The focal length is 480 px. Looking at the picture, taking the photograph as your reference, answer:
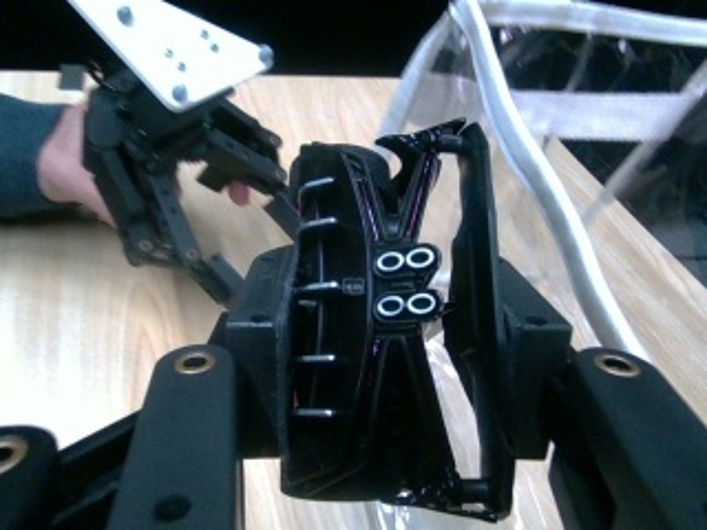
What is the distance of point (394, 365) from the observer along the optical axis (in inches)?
3.19

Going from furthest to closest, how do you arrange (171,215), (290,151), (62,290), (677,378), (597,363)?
(290,151), (677,378), (62,290), (171,215), (597,363)

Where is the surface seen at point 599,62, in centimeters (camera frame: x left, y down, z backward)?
(-12.7, -10.4, -25.3)

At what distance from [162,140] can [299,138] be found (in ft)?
0.800

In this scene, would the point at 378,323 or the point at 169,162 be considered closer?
the point at 378,323

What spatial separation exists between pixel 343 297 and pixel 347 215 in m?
0.015

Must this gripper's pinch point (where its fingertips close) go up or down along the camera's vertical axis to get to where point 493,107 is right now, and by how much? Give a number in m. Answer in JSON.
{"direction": "up", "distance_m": 0.054}

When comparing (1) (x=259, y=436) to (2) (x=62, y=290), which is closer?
(1) (x=259, y=436)

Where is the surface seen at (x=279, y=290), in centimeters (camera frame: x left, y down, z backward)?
(1.3, 0.4, -8.2)

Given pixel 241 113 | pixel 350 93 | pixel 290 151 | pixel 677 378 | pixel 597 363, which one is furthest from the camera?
pixel 350 93

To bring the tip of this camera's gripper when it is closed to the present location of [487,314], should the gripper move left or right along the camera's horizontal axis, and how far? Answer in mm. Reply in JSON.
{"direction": "right", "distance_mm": 19}

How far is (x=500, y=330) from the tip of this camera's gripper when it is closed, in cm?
4.1

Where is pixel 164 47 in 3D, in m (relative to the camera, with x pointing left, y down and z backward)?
(0.078, -0.089, -0.192)

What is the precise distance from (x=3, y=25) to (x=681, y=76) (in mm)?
1395

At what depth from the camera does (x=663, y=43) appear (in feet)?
0.834

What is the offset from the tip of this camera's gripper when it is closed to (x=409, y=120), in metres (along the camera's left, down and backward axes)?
(-0.023, -0.074, -0.112)

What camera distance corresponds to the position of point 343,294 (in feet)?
0.278

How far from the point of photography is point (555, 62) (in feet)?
0.804

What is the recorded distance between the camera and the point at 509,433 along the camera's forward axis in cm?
8.0

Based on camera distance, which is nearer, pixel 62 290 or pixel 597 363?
pixel 597 363

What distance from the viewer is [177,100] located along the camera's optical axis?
19.0 cm

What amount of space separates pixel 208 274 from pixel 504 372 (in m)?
0.190

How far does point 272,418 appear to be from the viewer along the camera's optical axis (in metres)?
0.077

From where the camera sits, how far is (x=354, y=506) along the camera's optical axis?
0.825 ft

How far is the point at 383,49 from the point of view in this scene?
1.477 meters

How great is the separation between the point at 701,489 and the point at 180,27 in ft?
0.725

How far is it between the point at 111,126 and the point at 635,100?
11.03 inches
